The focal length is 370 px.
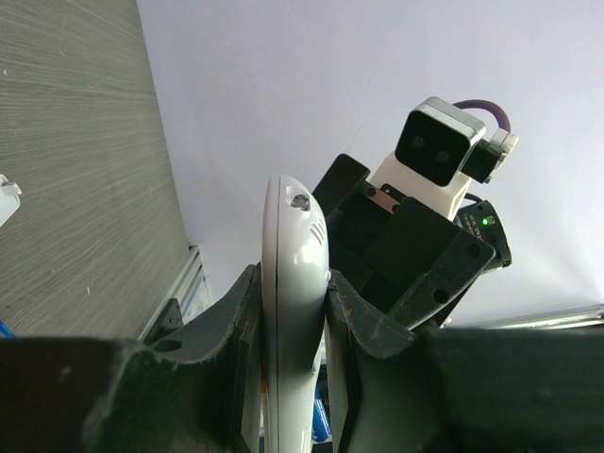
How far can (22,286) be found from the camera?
267 mm

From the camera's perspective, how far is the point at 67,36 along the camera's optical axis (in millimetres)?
372

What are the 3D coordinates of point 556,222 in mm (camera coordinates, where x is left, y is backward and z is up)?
(-552, -799, 14)

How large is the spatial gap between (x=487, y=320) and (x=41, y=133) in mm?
903

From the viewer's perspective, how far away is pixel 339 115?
0.70 m

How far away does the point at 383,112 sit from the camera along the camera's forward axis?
704 mm

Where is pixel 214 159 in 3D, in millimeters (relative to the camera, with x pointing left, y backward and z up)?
(167, -704, 132)

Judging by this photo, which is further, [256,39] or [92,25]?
[256,39]

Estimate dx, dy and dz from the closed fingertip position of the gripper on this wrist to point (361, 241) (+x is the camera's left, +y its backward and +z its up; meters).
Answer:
(-0.042, -0.091, 0.010)

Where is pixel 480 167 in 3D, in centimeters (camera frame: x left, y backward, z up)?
(-10.8, -22.3, 3.7)

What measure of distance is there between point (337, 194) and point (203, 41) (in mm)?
555

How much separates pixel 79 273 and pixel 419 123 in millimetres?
319

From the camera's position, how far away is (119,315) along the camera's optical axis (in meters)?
0.41

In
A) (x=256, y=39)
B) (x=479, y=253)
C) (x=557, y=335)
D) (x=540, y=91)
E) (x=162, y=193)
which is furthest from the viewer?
(x=540, y=91)

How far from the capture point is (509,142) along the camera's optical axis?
0.732 ft

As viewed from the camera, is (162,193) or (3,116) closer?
(3,116)

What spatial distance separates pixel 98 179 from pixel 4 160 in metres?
0.13

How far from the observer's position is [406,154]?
0.24m

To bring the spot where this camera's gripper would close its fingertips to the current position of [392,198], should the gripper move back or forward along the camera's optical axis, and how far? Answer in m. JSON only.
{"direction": "forward", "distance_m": 0.090}

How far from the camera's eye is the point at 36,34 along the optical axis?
1.056 feet

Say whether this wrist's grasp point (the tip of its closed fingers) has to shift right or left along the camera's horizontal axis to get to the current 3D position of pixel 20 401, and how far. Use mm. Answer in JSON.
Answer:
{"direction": "left", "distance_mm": 20}

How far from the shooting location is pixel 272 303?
0.338 ft

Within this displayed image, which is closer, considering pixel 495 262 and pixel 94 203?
pixel 495 262

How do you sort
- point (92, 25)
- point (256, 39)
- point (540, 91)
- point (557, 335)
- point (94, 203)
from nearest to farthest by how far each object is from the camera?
1. point (557, 335)
2. point (94, 203)
3. point (92, 25)
4. point (256, 39)
5. point (540, 91)

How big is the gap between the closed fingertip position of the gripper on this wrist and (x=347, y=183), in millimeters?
95

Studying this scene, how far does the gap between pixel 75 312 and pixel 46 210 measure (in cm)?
9.3

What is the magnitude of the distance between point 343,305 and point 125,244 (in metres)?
0.41
